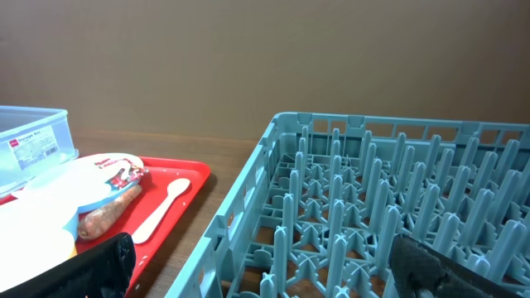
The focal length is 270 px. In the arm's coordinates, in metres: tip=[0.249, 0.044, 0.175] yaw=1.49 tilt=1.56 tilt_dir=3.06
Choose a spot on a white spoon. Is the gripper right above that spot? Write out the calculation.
White spoon: at (179, 185)
Going straight down, the gripper lands: below the picture
Gap right in the picture ≈ -0.147 m
Gap up in the picture ≈ 0.320 m
Picture right, in the arm's axes = (cos(yaw), sin(yaw)) = (cos(1.49), sin(1.49)) = (0.081, 0.997)
Picture up, in the arm's axes = (-sin(yaw), cos(yaw)) = (-0.997, 0.081)
Move = gap right × picture right + gap up × picture up = -0.147 × (0.081, 0.997) + 0.320 × (-0.997, 0.081) = (-0.331, -0.121) m
New position = tip + move = (0.249, 0.044) + (-0.331, -0.121) = (-0.082, -0.077) m
Length of the move = √((-0.331)² + (-0.121)²) = 0.352 m
Lined up (within 0.02 m)? 0.352 ≥ 0.02, so no
